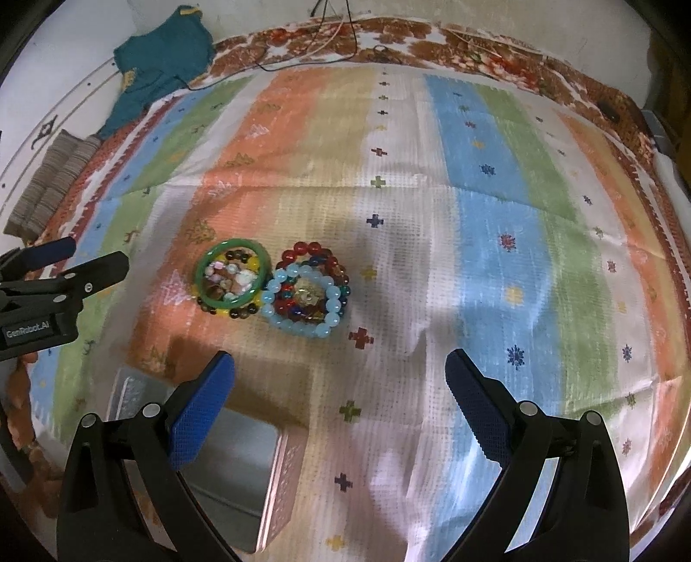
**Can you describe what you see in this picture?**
Your black gripper with blue pads is above a bed or table covered in a colourful striped cloth, with a bunch of beaded bracelets and a green bangle on it, a grey bin-like object at the lower left, and another gripper at the left edge.

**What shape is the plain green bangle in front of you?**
The green bangle is round, like a ring.

**How far is the spot at (242,463) from where the picture was taken (cm)?**
16.0 centimetres

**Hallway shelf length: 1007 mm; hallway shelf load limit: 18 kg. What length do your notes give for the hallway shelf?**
The hallway shelf is 1007 mm long.

**Tell me the distance between the camera and the spot at pixel (306,227). (in cm)**
25.9 centimetres

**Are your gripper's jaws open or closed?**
Open.

**What's the z-distance of the spot at pixel (330,456) from the camera (cm)?**
16.2 centimetres

**How far would I have to move to get from the spot at pixel (251,273) to the spot at (242,463) in a straight line (cm)?**
16.8 centimetres

